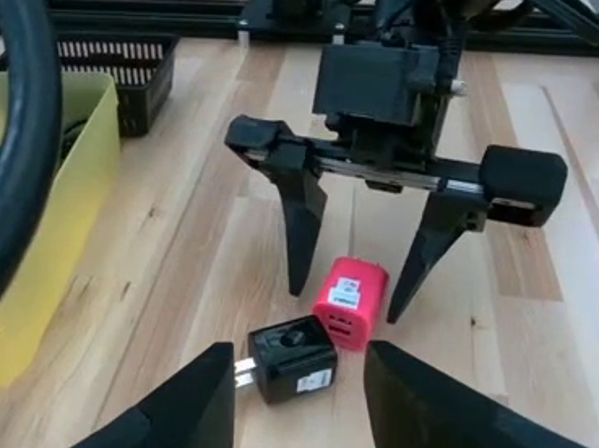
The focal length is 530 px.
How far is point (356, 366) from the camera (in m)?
0.294
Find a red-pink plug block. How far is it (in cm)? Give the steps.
Location: (348, 304)
Edges: (321, 292), (379, 314)
Span in pixels = √((379 - 321)² + (314 - 292)²) = 62 px
Physical span ≈ 3.3 cm
Depth = focal length · physical span / span in pixels = 530 · 3.3 / 62 = 28.2 cm
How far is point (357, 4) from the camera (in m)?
0.608
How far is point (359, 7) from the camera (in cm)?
61.0
